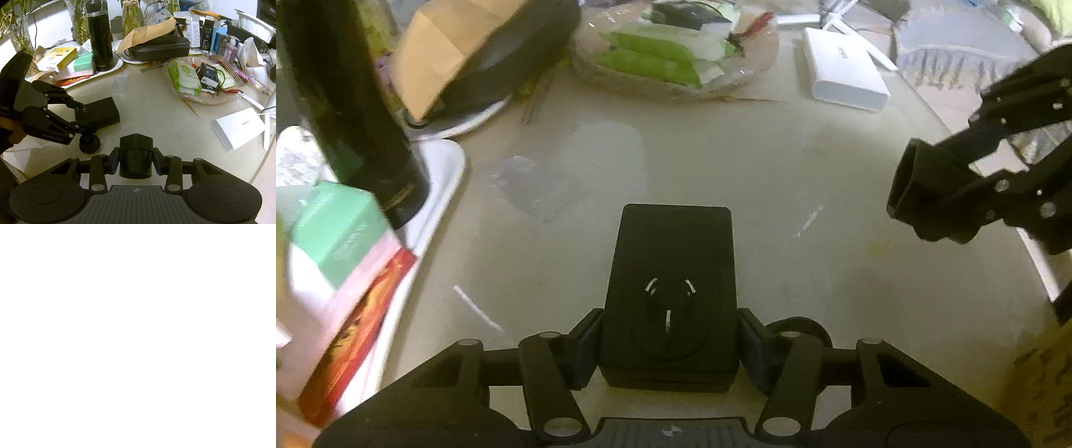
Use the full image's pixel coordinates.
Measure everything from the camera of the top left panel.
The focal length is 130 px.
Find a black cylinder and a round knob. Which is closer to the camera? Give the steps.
Black cylinder: at (136, 158), depth ≈ 11.3 cm
Round knob: at (89, 144), depth ≈ 21.1 cm
Compare the depths: 11.3 < 21.1
Answer: black cylinder
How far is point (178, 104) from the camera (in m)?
0.289
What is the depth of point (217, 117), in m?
0.258
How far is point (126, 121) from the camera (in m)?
0.267
